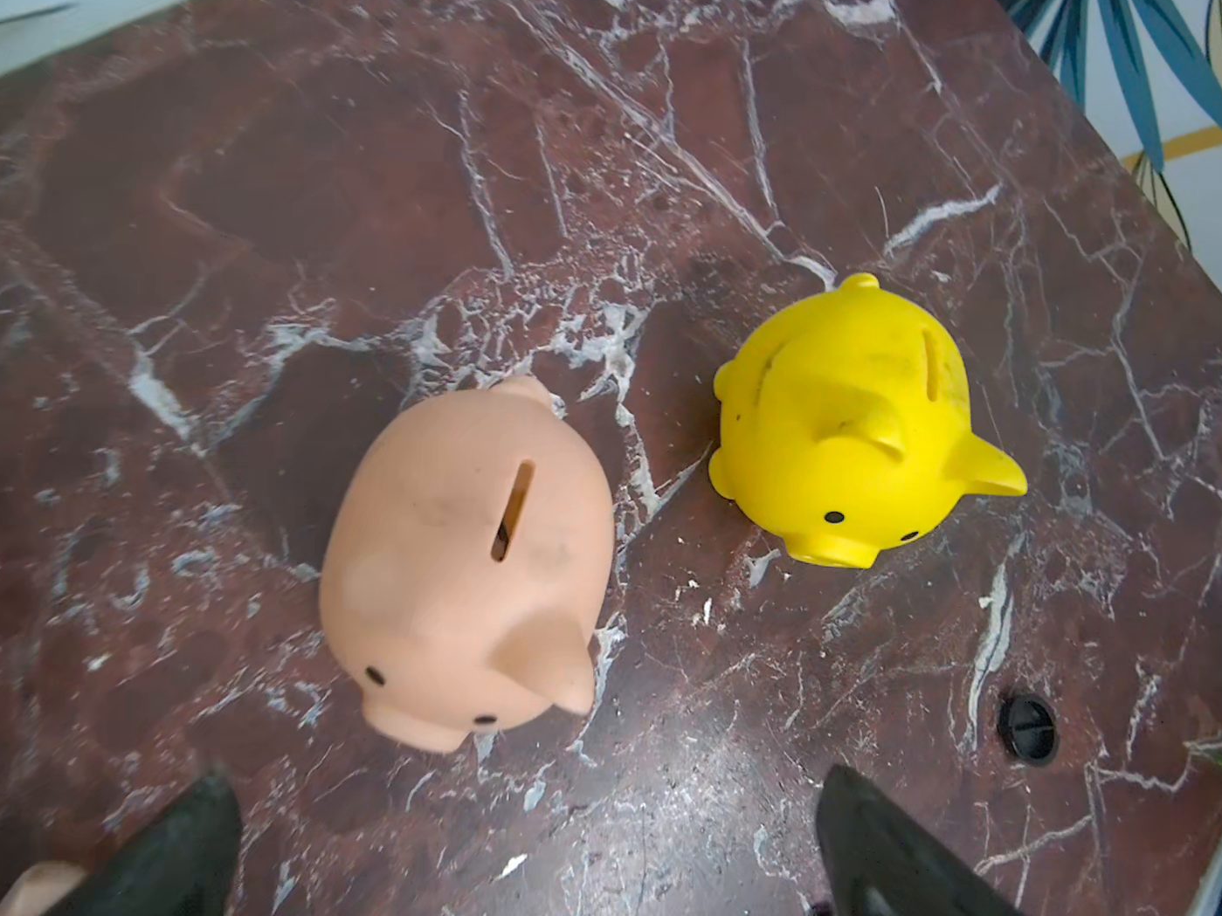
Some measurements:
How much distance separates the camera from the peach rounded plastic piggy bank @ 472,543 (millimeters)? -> 180 mm.
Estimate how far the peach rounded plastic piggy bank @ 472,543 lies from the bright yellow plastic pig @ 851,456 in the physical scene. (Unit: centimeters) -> 16 cm.
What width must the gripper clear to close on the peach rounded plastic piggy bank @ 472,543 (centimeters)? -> 10 cm.
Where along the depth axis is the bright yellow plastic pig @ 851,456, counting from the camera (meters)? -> 0.23 m.
